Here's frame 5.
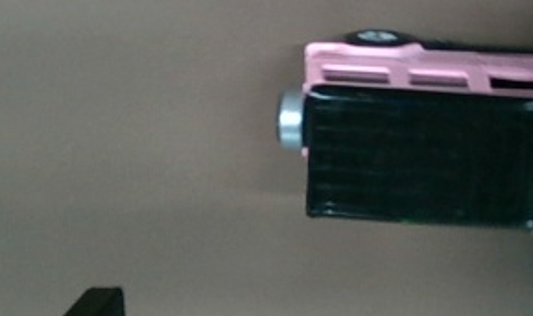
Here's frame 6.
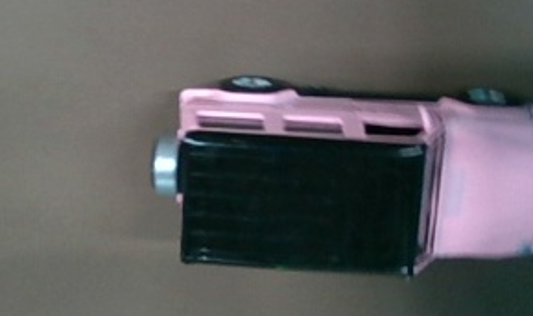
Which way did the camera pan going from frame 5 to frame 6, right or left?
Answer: right
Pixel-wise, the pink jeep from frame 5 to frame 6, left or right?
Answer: left
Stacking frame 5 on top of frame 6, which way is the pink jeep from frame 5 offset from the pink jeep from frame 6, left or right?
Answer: right
